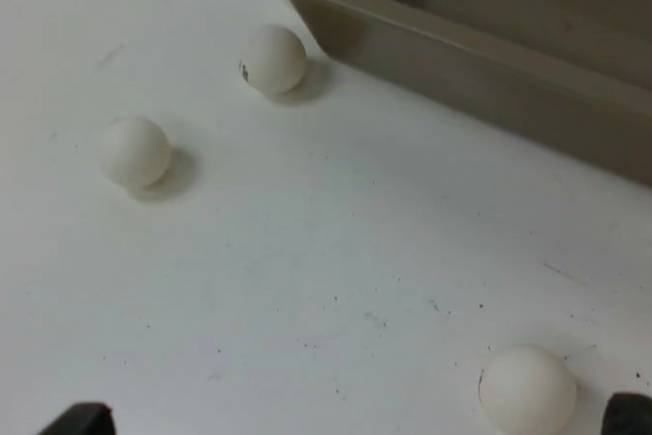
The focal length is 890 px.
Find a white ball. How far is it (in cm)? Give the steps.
Location: (528, 390)
Endpoints: (493, 357), (563, 427)
Apparent span = sqrt((563 - 493)**2 + (427 - 357)**2) = 99 px
Real span ~ 3.9 cm
Depth = focal length * real span / apparent span = 890 * 3.9 / 99 = 35.1 cm
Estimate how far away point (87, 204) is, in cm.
50.1
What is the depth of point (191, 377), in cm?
43.0
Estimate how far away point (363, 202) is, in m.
0.47
